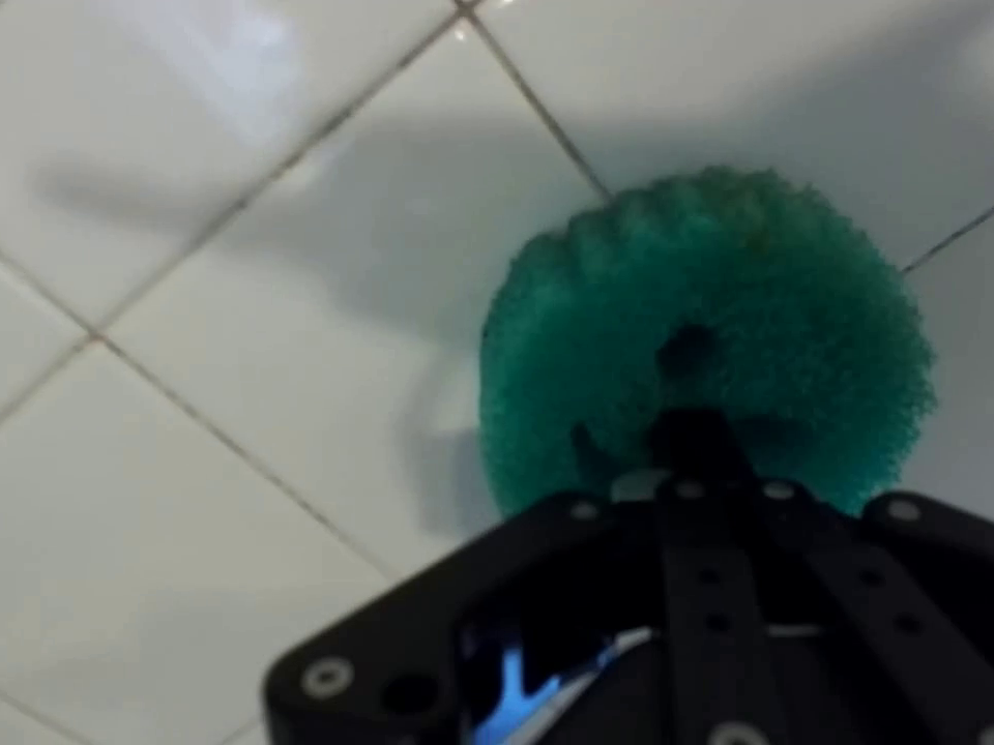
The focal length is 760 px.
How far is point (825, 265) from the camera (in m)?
0.15
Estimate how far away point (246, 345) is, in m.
0.18
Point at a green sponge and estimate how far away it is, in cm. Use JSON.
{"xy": [712, 296], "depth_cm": 14.7}
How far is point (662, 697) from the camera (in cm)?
8.5
